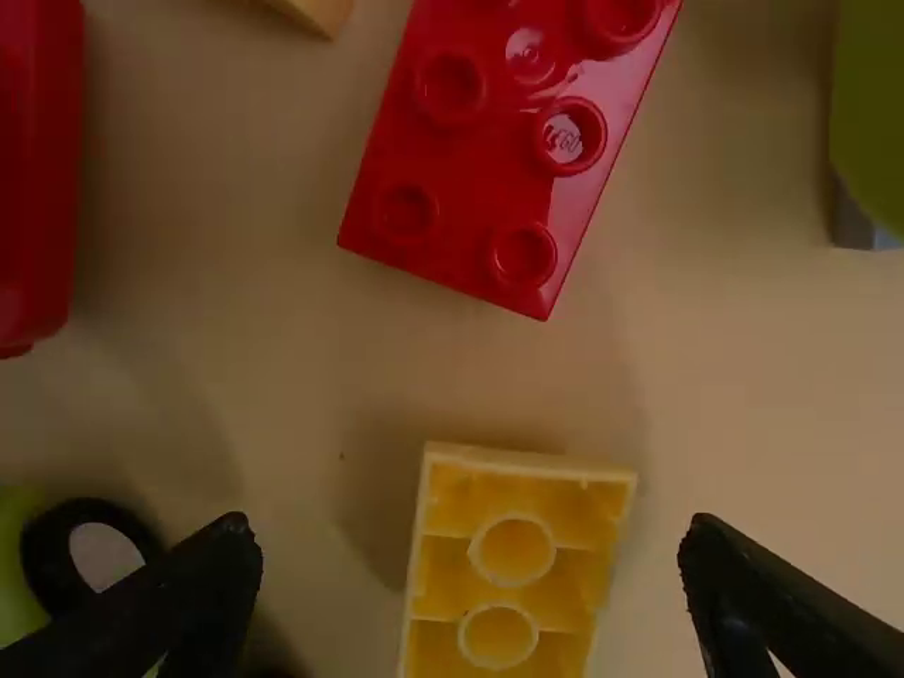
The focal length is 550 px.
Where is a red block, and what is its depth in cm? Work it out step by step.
Pixel: (509, 133)
Edges: (388, 79), (613, 162)
Span in the image = √((613 − 388)² + (162 − 79)²) = 240 px
True span ≈ 3.2 cm
Distance from the camera = focal length × true span / span in the image = 550 × 3.2 / 240 = 7.3 cm
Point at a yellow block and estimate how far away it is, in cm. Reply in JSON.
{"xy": [509, 567], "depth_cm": 8.9}
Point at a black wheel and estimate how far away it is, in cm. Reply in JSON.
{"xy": [102, 552], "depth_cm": 9.2}
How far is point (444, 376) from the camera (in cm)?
10.2
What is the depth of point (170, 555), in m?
0.074
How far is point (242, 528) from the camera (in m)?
0.088
